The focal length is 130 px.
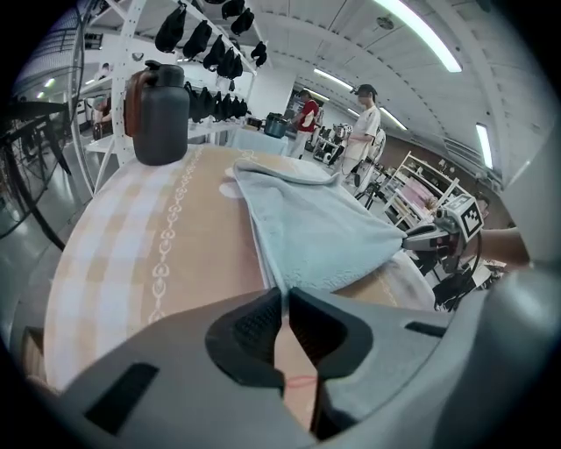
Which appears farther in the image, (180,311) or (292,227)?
(292,227)

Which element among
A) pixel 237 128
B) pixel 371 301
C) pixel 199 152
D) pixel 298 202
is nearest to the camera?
pixel 371 301

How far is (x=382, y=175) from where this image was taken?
4.338 meters

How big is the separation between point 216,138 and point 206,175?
2.511m

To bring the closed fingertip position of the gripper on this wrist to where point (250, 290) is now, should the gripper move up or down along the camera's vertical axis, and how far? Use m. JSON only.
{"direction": "down", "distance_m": 0.020}

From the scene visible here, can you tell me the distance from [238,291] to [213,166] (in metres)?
0.295

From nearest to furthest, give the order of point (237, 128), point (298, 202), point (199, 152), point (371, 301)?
point (371, 301)
point (298, 202)
point (199, 152)
point (237, 128)

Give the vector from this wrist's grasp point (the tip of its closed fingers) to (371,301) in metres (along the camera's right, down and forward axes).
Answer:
(0.127, 0.068, 0.052)

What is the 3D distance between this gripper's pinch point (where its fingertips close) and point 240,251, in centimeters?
8.1

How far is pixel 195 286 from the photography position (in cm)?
11.2

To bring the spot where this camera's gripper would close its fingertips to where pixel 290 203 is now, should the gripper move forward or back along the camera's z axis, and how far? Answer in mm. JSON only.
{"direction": "forward", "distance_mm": 122}

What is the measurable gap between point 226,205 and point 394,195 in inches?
98.49

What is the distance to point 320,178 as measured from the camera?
467 mm

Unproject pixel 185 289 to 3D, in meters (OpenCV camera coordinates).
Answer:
(-0.097, 0.068, 0.106)

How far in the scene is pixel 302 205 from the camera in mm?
237

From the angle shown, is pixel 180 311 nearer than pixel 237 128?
Yes

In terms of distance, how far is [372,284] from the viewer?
18.6cm

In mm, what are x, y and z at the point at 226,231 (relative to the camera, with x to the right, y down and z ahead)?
(-78, 13, 176)

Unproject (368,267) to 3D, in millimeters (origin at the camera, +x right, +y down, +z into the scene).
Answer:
(131, 70, 175)

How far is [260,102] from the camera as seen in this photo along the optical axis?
397.2 centimetres

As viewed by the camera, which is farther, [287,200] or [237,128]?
[237,128]

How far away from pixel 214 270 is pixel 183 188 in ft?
0.552

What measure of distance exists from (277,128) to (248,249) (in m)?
1.677

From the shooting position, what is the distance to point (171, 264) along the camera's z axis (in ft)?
0.382

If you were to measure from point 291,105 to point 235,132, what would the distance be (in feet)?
16.497

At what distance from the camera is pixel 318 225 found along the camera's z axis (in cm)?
21.1

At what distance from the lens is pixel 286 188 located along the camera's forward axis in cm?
24.9
